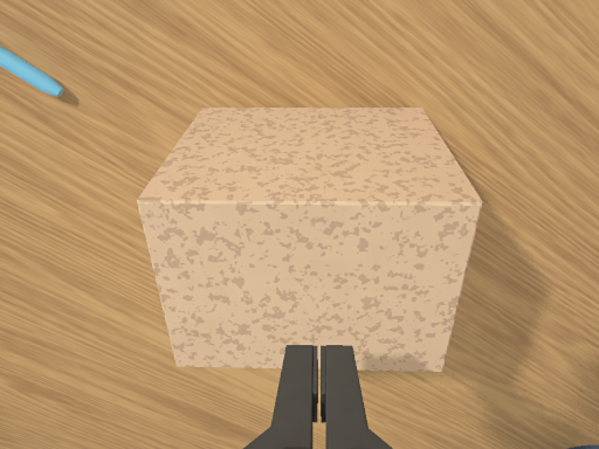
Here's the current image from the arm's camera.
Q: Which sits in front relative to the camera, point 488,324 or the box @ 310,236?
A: The box @ 310,236.
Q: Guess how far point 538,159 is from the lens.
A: 8.9 in.
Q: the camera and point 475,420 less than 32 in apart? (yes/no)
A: Yes.
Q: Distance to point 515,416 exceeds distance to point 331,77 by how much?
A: 5.1 in.
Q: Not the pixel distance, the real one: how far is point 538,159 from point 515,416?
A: 8.5 in.
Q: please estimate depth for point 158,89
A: 8.4 in.
